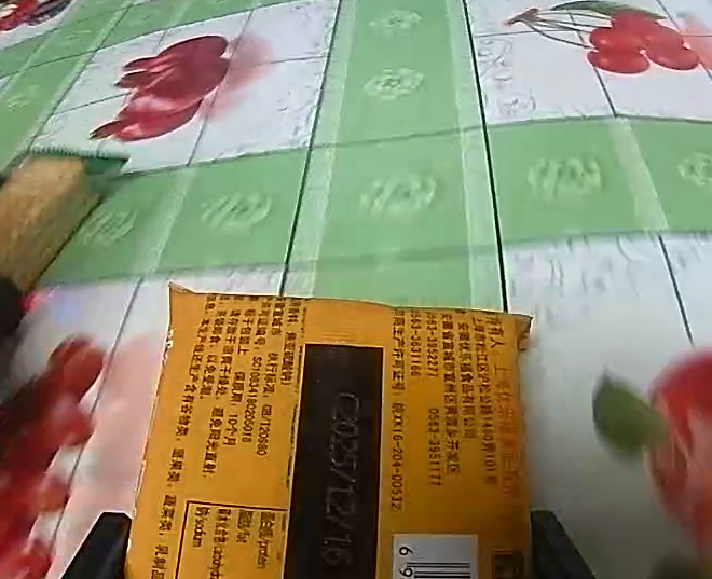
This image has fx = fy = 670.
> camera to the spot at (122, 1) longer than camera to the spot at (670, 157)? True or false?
true
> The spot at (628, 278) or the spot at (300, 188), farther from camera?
the spot at (300, 188)
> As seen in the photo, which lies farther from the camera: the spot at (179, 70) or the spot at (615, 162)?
the spot at (179, 70)
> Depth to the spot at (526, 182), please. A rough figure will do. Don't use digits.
twenty centimetres
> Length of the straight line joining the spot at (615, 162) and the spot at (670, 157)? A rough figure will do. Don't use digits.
two centimetres
